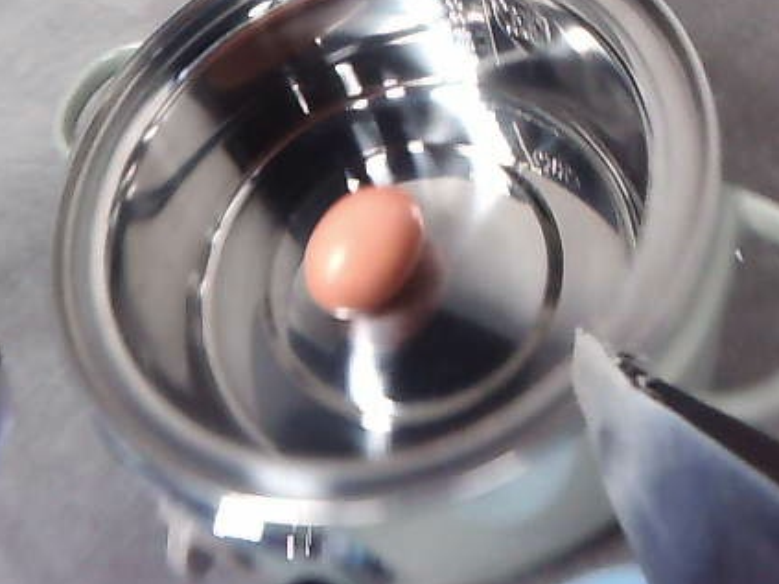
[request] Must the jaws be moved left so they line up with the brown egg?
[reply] No.
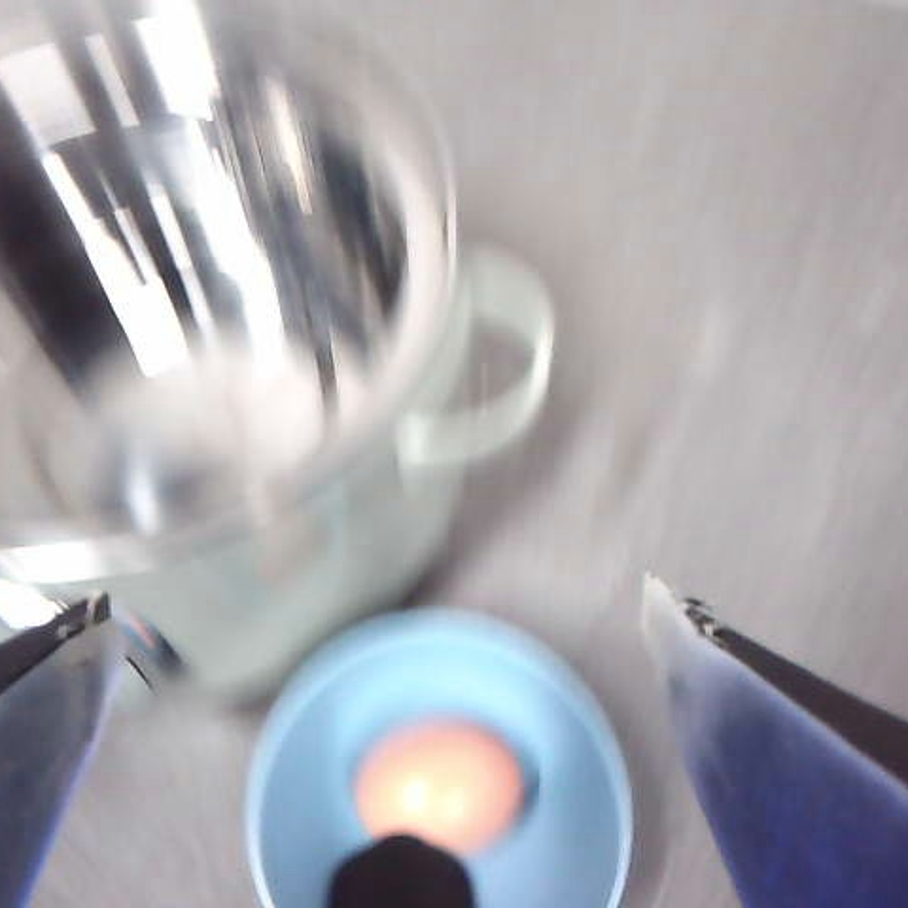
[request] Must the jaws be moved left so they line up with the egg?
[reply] No.
